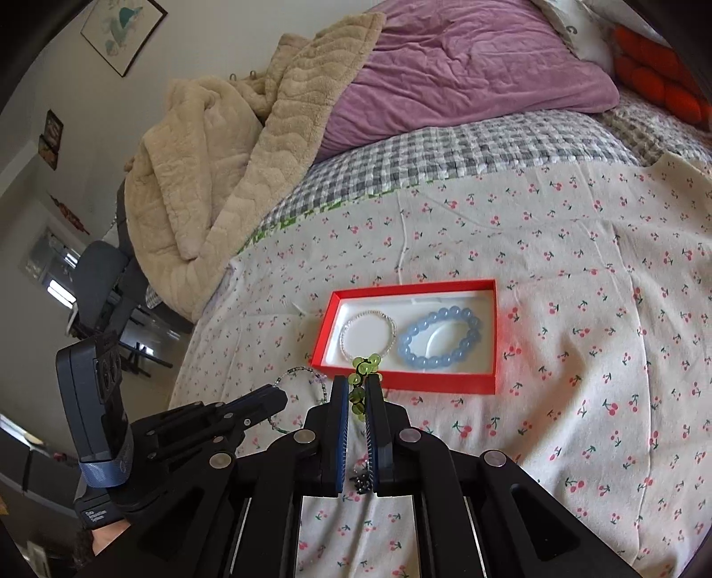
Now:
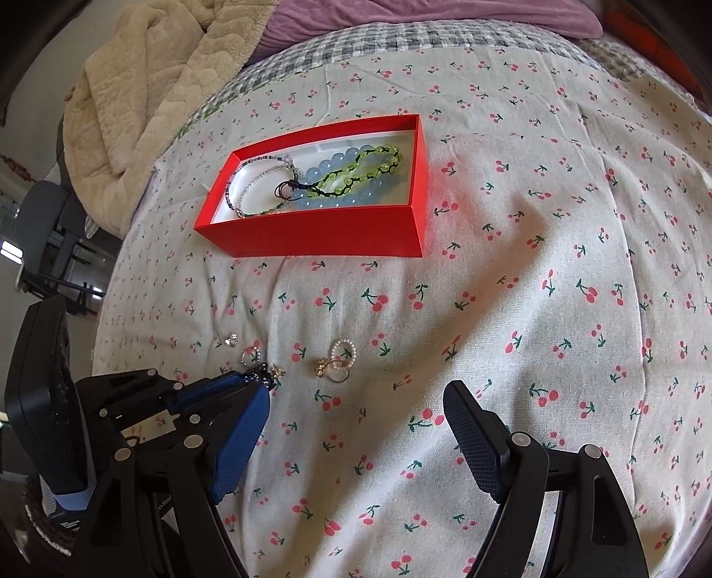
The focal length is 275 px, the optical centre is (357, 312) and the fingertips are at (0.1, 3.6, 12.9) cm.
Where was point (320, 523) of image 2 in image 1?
out of view
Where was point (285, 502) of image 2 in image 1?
[387, 569]
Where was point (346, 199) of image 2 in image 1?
[443, 358]
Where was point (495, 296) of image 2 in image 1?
[545, 427]
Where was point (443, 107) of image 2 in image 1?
[507, 250]
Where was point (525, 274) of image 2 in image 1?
[565, 409]
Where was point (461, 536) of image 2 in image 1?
out of view
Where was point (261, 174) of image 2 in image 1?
[359, 314]
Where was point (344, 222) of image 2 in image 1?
[444, 380]
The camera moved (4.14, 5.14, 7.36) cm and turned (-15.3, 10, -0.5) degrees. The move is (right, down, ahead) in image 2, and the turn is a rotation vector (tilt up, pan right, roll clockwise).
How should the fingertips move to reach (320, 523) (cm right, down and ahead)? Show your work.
Same point in image 1: out of view, so can't triangulate
Estimated depth ≈ 13.6 cm
Right of the camera ≈ -2.4 cm
Down from the camera ≈ 13.4 cm
Offset = (right, down, depth) - fingertips = (-2.4, 13.4, 13.6) - (0.1, 3.6, 12.9) = (-2.5, 9.8, 0.7) cm
Between the fingers? no
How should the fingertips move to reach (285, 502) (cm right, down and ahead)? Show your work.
Same point in image 1: (387, 569)
Lens distortion: too large to triangulate
Estimated depth ≈ 15.6 cm
Right of the camera ≈ -5.1 cm
Down from the camera ≈ 13.4 cm
Offset = (right, down, depth) - fingertips = (-5.1, 13.4, 15.6) - (0.1, 3.6, 12.9) = (-5.2, 9.8, 2.7) cm
Between the fingers? no
